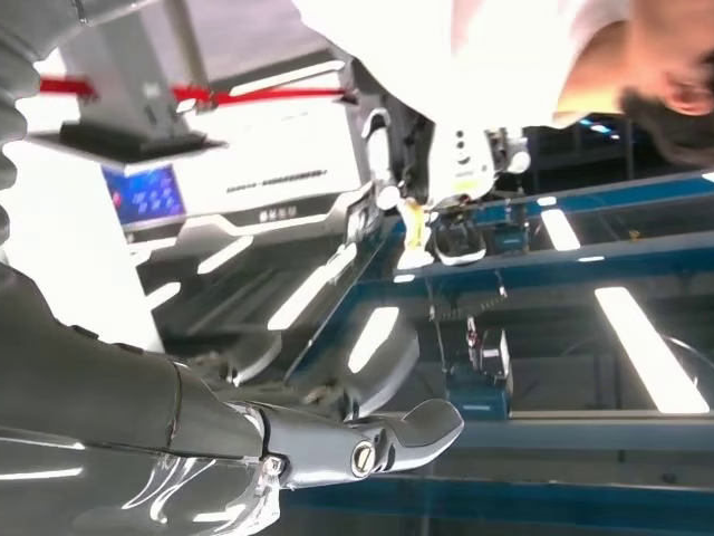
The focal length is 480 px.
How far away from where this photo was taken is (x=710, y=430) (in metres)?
1.947

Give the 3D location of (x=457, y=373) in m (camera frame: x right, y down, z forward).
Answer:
(0.443, 0.468, 2.149)

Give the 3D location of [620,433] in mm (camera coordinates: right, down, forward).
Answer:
(1097, 692, 2040)

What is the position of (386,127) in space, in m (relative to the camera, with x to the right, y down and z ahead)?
(0.110, -0.537, 1.860)

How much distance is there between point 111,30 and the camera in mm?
1147

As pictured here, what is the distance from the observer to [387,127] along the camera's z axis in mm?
1863

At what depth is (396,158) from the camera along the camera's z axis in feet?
6.304

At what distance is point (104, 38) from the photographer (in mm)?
1124

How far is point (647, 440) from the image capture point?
2025 mm

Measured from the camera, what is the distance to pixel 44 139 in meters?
1.061

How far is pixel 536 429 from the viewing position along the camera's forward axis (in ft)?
6.942

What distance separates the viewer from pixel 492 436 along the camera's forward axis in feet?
7.168
